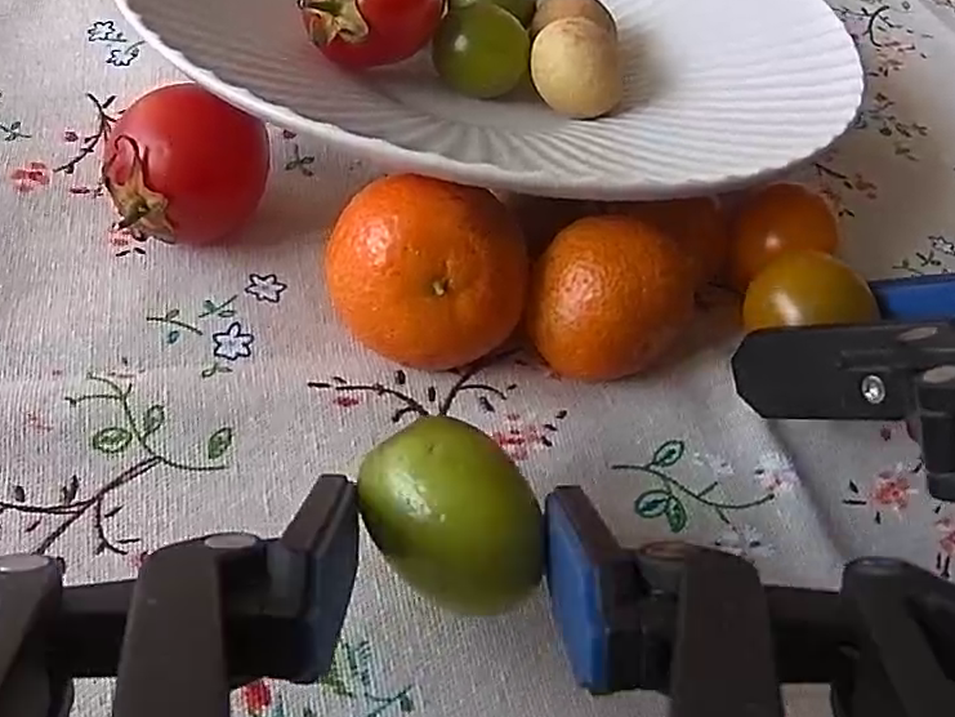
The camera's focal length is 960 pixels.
Moving the red tomato at <188, 165> only sideways to close the gap with the green fruit at <453, 515>, does it go left or right?
right
To touch the green fruit at <453, 515> and then the red tomato at <188, 165>, should the gripper travel to the right or left?
left
